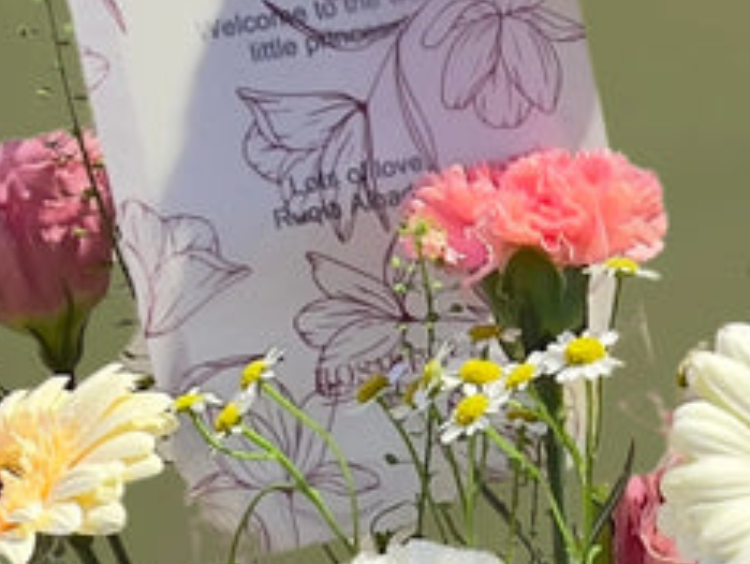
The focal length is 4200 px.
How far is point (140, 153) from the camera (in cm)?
97.8
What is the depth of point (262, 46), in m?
0.987
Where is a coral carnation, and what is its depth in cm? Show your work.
Pixel: (545, 211)
Opposite edges: (403, 211), (664, 211)
Span in the image = 664 − 403 = 261 px
Physical span ≈ 6.0 cm
Depth = focal length × physical span ÷ span in the image = 4200 × 6.0 ÷ 261 = 96.6 cm
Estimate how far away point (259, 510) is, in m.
0.976
